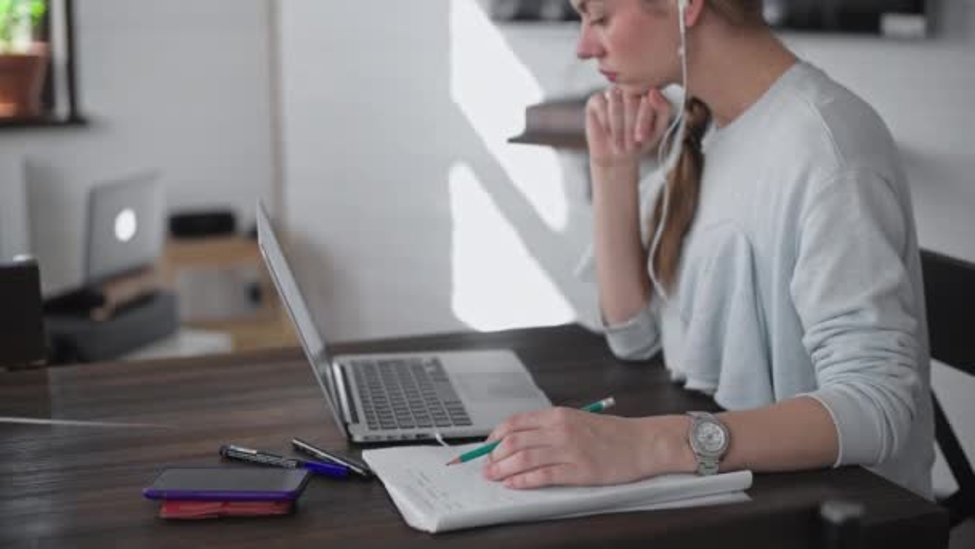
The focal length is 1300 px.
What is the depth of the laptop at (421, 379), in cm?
141.3
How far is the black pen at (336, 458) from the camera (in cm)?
121.7
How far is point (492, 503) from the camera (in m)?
1.121
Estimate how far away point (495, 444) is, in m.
1.202
